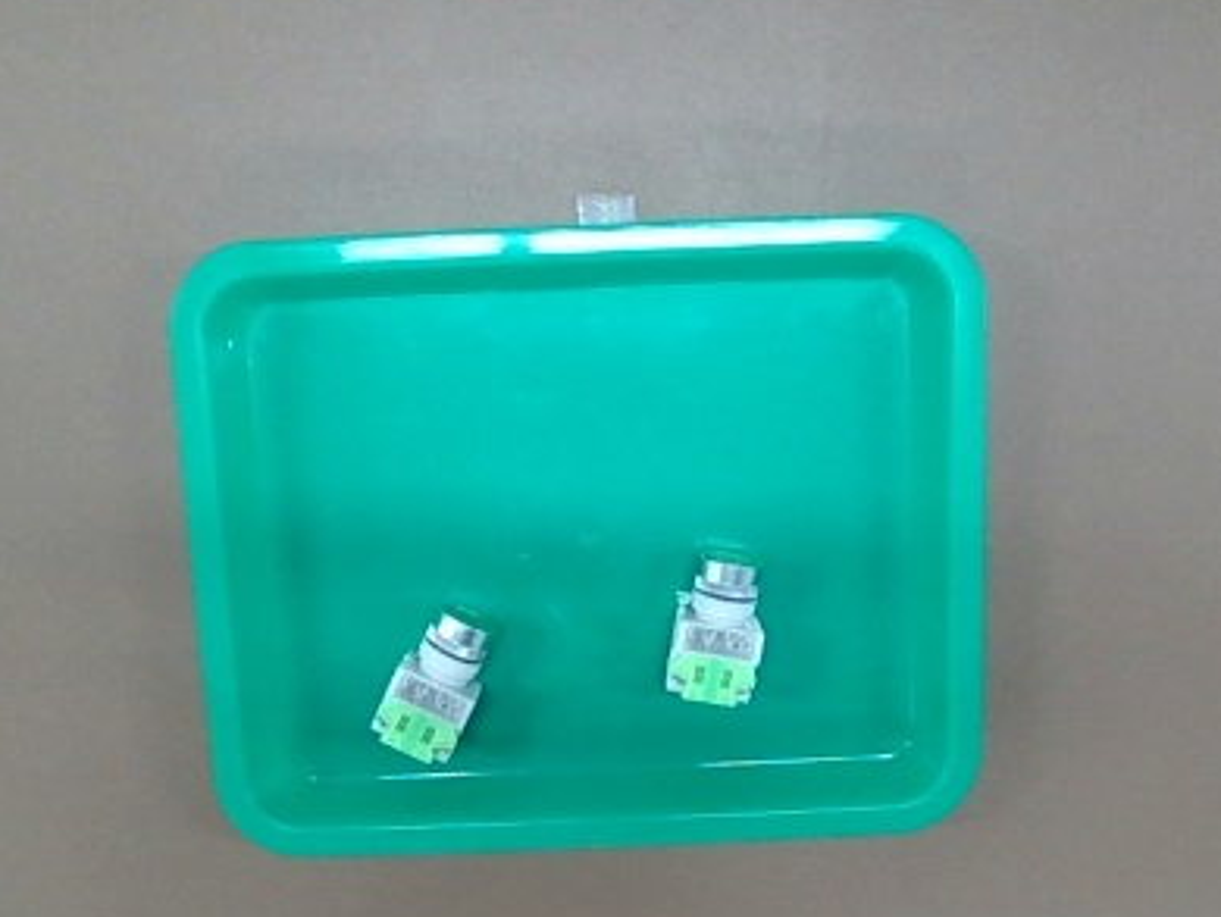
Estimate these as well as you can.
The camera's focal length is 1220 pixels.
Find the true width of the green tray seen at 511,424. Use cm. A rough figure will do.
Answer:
33 centimeters.
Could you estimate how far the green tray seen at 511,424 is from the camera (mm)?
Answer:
529 millimeters.
